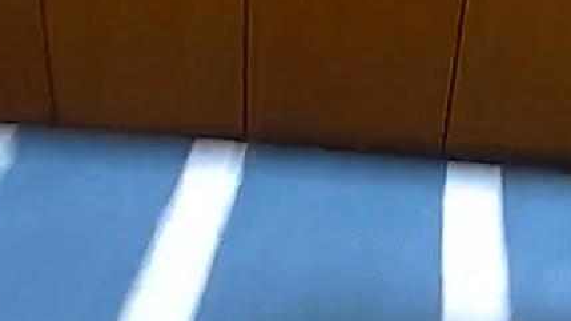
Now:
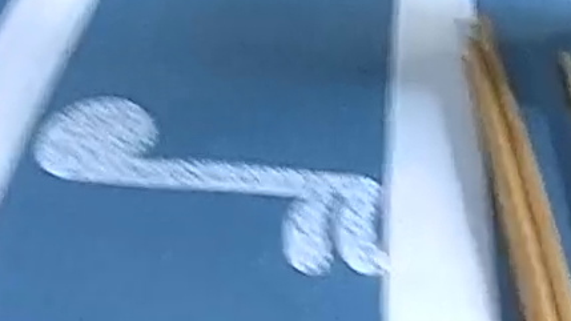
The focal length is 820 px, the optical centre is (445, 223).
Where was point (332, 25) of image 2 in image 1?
out of view
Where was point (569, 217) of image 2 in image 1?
out of view
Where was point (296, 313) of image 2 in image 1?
out of view
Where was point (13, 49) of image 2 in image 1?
out of view
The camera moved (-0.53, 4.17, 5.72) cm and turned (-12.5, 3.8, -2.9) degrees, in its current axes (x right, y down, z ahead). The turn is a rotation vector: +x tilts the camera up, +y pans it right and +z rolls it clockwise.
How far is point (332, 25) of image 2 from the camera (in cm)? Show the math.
In image 1: out of view, so can't triangulate
Depth ≈ 26.9 cm
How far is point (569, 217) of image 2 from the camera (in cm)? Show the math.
In image 1: out of view, so can't triangulate
Depth ≈ 23.1 cm
